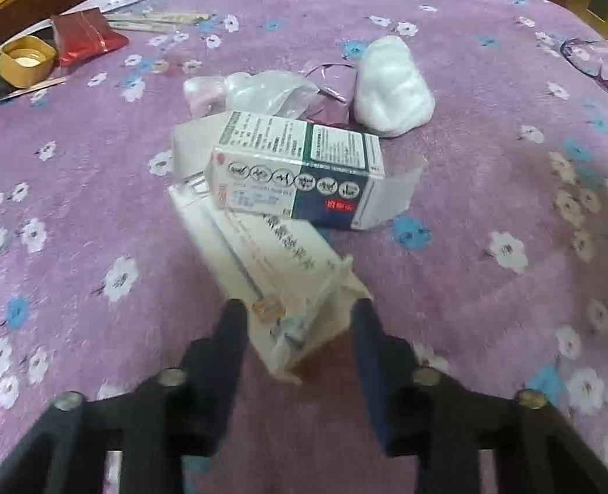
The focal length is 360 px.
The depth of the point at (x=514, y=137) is 21.6 centimetres.
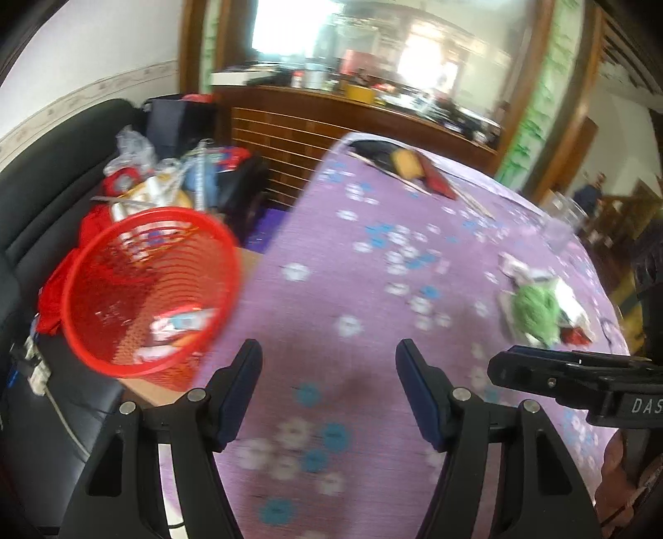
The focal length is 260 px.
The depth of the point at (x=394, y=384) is 21.5 centimetres.
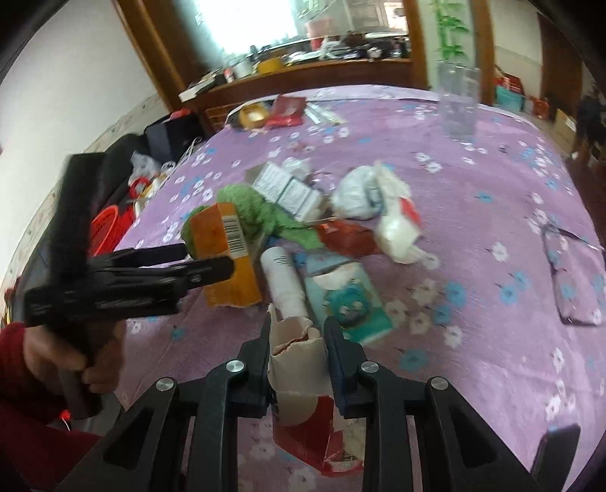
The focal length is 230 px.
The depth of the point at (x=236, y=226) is 22.4 centimetres.
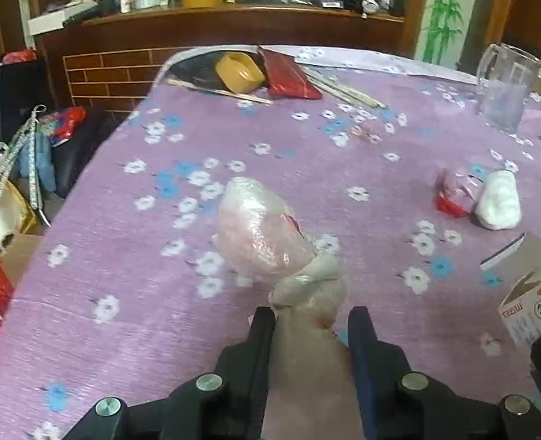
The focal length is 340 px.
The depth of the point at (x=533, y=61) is 40.5 centimetres.
